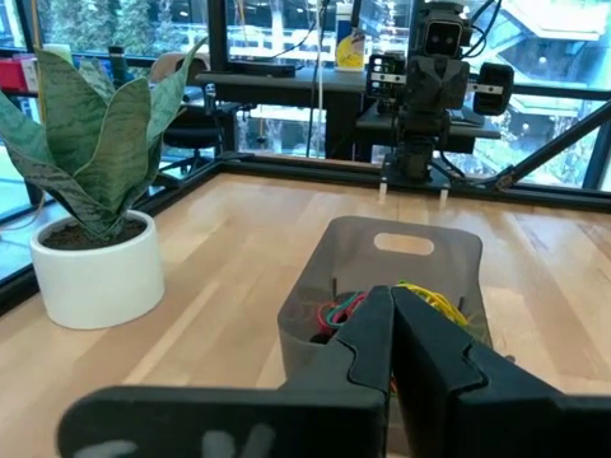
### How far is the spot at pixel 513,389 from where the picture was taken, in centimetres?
5.4cm.

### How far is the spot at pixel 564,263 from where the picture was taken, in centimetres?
49.0cm.

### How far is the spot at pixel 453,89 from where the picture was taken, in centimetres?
48.3cm.

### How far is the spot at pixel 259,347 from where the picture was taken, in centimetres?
34.4cm.

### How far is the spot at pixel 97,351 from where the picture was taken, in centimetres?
33.8cm.

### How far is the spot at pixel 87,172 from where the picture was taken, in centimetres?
31.4cm.

